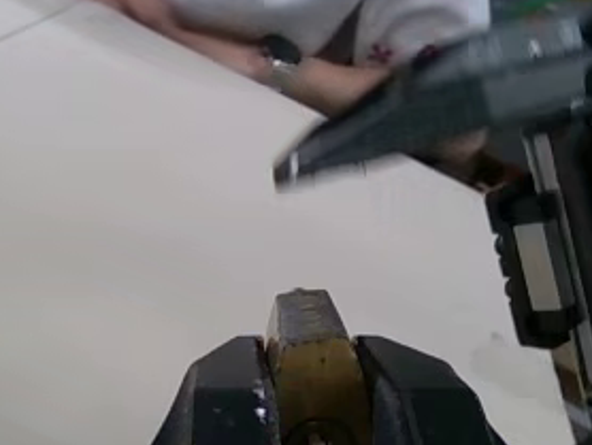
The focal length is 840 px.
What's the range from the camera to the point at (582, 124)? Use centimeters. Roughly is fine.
17 centimeters.
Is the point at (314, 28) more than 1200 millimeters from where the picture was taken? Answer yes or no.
No.
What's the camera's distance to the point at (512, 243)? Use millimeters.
182 millimeters.
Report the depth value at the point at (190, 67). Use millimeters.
628 millimeters.
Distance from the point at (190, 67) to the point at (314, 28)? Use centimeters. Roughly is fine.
19 centimeters.
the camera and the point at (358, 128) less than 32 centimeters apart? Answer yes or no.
Yes.
